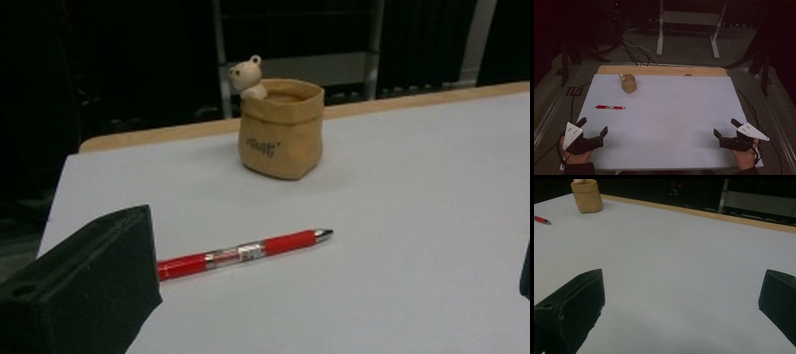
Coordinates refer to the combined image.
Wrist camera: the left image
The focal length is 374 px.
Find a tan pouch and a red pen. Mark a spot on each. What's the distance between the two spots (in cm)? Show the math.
Tan pouch: pixel (280, 129), depth ≈ 33.4 cm
Red pen: pixel (242, 253), depth ≈ 26.6 cm
Offset in the image plane ≈ 10.5 cm
Depth offset = 33.4 - 26.6 = 6.8 cm
Straight-line distance = √(offset in the image plane² + depth offset²) = √(10.5² + 6.8²) = 12.5 cm
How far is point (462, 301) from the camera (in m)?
0.24
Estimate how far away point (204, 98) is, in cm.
206.5
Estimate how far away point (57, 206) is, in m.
0.33
